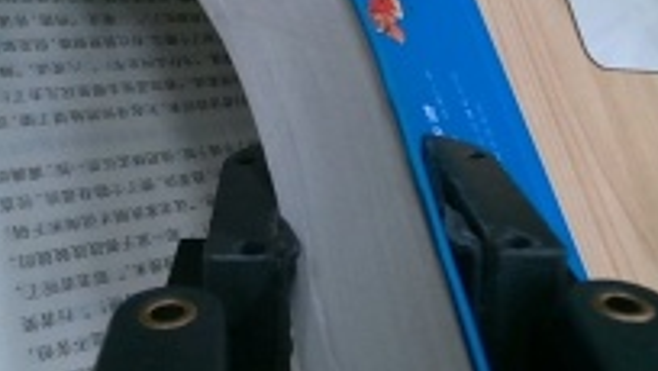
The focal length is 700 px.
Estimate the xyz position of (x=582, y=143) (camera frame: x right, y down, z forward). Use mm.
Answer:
(96, -16, 271)

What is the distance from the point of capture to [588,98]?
28.2 cm

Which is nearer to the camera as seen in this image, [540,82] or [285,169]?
[285,169]

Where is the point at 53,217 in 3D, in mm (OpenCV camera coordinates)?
(-67, 8, 168)

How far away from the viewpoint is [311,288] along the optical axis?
0.294 feet

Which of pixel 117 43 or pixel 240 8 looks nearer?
pixel 240 8

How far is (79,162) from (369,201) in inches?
4.36

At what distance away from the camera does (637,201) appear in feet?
0.90

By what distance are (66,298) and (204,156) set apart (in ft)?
0.17

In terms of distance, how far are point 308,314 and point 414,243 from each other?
1.6cm

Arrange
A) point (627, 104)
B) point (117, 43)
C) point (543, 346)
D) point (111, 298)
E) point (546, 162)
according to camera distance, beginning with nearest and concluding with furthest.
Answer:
point (543, 346) < point (111, 298) < point (117, 43) < point (546, 162) < point (627, 104)

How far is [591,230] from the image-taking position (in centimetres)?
25.7

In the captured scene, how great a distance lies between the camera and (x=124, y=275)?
17.2 cm

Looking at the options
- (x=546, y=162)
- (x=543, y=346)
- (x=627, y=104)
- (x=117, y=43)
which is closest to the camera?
(x=543, y=346)

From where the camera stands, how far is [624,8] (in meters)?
0.31

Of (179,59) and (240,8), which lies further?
(179,59)

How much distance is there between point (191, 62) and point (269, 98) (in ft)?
0.37

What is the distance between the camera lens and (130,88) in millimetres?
189

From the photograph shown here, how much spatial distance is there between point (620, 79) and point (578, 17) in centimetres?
3.1

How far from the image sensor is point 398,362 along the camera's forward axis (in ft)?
0.28

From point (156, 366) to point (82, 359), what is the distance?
108 mm

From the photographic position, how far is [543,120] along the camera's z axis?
26.5 cm

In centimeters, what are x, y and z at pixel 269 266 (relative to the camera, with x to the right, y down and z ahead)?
(-0.7, 0.9, 7.9)
